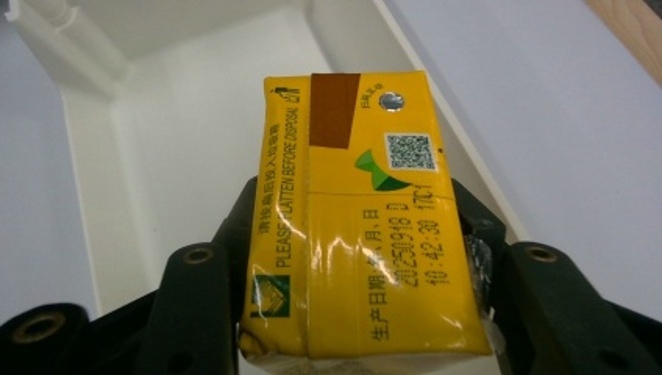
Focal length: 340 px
> Say the depth of the yellow carton. (in centimetres)
Approximately 6.7 centimetres.
> gripper aperture needed for the yellow carton? (in centimetres)
4.4 centimetres, roughly.
